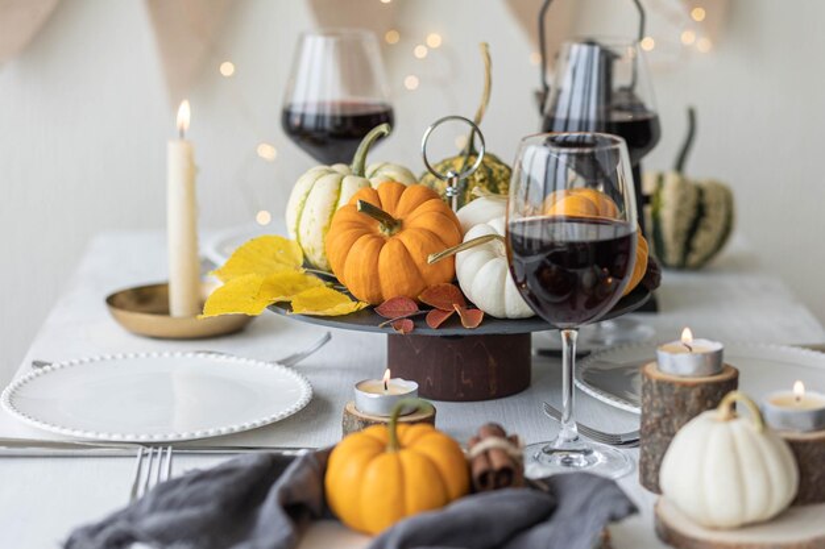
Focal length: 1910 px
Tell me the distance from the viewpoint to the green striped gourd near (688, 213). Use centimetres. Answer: 192.8 centimetres, roughly.
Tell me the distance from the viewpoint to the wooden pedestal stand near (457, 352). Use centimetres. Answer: 143.0 centimetres, roughly.
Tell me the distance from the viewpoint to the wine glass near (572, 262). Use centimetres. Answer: 123.8 centimetres, roughly.
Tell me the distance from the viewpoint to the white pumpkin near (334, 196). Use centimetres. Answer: 152.8 centimetres, roughly.
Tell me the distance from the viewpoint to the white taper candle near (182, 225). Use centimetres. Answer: 167.3 centimetres, roughly.
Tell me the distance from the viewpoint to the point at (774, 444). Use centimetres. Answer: 115.7 centimetres, roughly.
